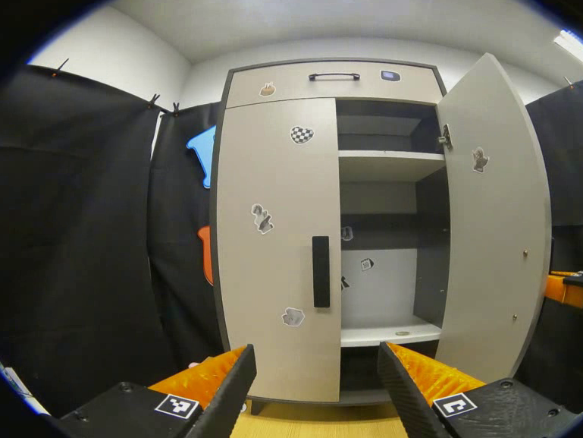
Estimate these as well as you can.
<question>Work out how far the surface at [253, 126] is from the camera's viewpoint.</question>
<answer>I'd say 18.9 in.</answer>
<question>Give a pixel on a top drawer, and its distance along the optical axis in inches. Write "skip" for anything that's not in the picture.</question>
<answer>[333, 84], 18.2 in</answer>
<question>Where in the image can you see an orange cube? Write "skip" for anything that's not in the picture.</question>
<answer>skip</answer>
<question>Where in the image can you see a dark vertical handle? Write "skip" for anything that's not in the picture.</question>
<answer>[321, 272]</answer>
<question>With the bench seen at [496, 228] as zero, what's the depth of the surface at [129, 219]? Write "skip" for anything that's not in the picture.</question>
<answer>skip</answer>
